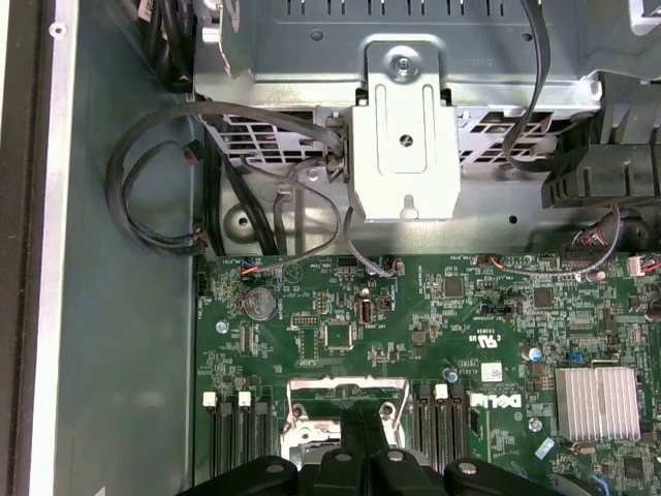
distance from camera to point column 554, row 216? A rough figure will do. About 281 millimeters
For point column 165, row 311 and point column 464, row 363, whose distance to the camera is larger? Point column 464, row 363
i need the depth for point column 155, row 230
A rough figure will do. About 198 millimeters
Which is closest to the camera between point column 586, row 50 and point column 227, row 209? Point column 586, row 50
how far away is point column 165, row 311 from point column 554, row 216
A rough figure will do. About 257 millimeters
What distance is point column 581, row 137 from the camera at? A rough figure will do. About 203 millimeters
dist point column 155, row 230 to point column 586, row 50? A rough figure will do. About 218 millimeters
